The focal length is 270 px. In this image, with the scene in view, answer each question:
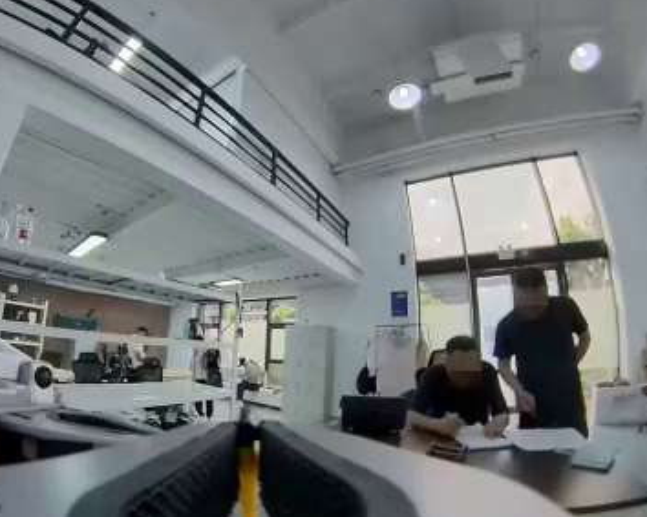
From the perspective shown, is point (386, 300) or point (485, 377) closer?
point (485, 377)

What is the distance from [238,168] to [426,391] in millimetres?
2254

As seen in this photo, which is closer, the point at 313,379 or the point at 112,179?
the point at 112,179

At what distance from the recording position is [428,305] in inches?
188.25

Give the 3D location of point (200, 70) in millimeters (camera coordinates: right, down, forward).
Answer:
(-1747, -2995, 3580)

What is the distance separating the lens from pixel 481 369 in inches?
54.01

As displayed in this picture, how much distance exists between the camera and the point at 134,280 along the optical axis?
62.88 inches

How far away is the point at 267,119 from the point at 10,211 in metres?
3.570

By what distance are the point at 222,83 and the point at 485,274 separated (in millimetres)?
5226

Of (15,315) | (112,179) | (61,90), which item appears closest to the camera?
(61,90)

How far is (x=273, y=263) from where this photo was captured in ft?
15.033

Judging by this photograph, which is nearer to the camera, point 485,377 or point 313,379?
point 485,377

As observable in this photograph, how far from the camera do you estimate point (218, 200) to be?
2228 millimetres

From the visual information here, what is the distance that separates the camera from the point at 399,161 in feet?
17.226

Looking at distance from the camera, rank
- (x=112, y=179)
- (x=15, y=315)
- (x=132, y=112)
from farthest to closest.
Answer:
(x=15, y=315) → (x=112, y=179) → (x=132, y=112)

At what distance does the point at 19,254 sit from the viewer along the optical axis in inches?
36.66

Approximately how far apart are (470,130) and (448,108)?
2.163ft

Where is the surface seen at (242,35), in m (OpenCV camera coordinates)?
(-1.019, -3.374, 3.433)

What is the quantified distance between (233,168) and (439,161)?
436.4 cm

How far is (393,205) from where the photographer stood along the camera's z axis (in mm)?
5322

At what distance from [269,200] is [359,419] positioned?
7.201 feet

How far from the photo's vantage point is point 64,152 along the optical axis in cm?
149.0

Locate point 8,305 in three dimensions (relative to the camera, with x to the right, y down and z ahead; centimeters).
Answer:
(-611.3, 84.8, 316.1)
